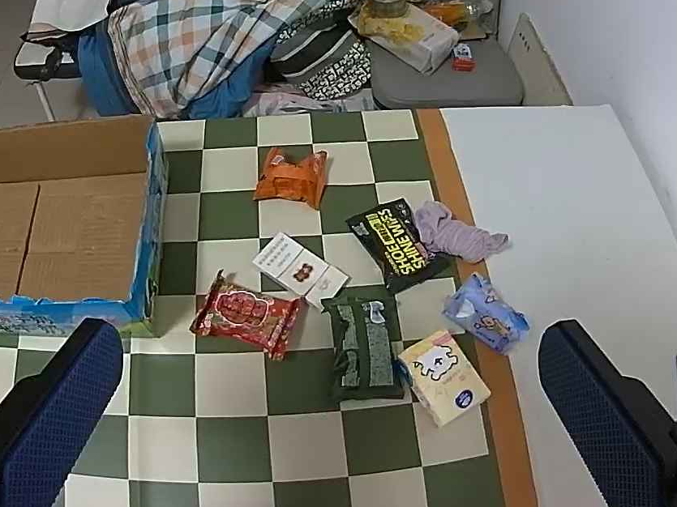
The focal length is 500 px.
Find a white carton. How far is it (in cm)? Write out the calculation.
Pixel: (300, 270)
Opposite edges: (263, 247), (335, 294)
Size in the image = √((335 − 263)² + (294 − 247)²) = 86 px
Real size ≈ 10.8 cm
Distance = focal length × real size ÷ size in the image = 500 × 10.8 ÷ 86 = 62.8 cm
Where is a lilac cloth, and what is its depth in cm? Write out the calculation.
Pixel: (456, 238)
Opposite edges: (412, 216), (493, 256)
Size in the image = √((493 − 412)² + (256 − 216)²) = 90 px
Real size ≈ 11.7 cm
Distance = focal length × real size ÷ size in the image = 500 × 11.7 ÷ 90 = 65.0 cm
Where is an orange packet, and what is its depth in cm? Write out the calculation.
Pixel: (292, 177)
Opposite edges: (262, 170), (326, 181)
Size in the image = √((326 − 262)² + (181 − 170)²) = 65 px
Real size ≈ 8.7 cm
Distance = focal length × real size ÷ size in the image = 500 × 8.7 ÷ 65 = 66.9 cm
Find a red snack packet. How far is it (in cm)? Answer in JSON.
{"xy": [246, 315], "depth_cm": 54.4}
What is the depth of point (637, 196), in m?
0.708
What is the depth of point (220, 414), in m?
0.502
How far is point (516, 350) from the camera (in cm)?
55.9
